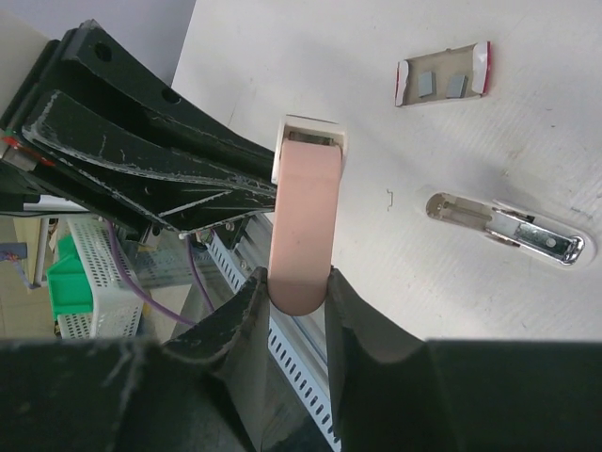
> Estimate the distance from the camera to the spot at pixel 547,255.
Roughly 24.2 cm from the viewpoint.
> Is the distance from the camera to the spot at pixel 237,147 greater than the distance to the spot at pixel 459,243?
no
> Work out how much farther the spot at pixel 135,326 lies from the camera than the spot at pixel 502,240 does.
About 50.9 cm.
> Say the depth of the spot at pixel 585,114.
Roughly 22.9 cm from the viewpoint.
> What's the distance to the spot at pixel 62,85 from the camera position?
It's roughly 15.7 cm from the lens.
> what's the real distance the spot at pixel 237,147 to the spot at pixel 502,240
I'd say 19.4 cm.
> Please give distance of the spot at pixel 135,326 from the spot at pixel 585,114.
Best guess: 80.3 cm.
